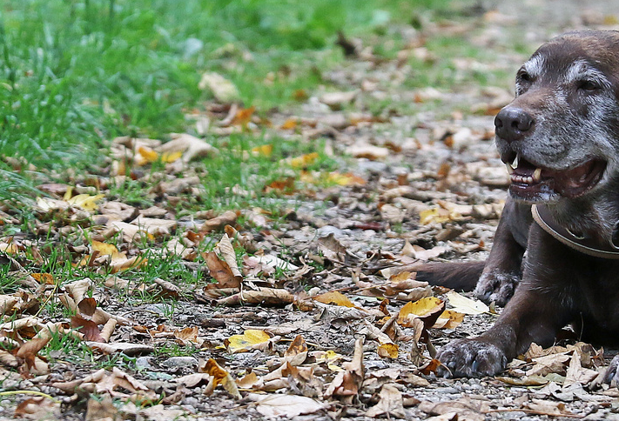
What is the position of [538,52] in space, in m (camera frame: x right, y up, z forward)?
(0.74, 0.51, 4.28)

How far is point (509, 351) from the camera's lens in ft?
13.6

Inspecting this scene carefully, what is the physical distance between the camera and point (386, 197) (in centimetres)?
596

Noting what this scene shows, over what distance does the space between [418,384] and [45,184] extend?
2175 mm

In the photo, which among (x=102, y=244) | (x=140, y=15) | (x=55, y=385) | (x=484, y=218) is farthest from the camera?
(x=140, y=15)

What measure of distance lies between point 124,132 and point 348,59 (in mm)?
2393

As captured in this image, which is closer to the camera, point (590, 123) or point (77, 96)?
point (590, 123)

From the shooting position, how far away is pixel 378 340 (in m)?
4.27

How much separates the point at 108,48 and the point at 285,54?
1.49m

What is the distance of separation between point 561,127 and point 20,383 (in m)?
1.77

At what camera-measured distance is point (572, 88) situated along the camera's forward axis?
13.6 feet

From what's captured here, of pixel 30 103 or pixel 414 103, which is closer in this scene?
pixel 30 103

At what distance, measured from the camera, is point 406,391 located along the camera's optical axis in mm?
3898

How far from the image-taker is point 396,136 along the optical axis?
6.94 m

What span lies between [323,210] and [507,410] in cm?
211

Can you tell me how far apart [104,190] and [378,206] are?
3.90 feet

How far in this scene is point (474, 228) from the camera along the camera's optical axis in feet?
18.6

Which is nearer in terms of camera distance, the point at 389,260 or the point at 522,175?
the point at 522,175

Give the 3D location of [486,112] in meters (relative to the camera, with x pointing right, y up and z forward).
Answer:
(0.98, 0.54, 7.42)

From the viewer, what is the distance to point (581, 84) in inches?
163

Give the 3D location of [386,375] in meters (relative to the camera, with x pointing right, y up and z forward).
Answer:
(0.23, -0.49, 4.00)

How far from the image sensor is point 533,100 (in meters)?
4.12

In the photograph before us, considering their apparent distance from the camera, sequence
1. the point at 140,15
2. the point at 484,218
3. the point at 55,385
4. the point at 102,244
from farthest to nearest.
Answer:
the point at 140,15 > the point at 484,218 > the point at 102,244 > the point at 55,385
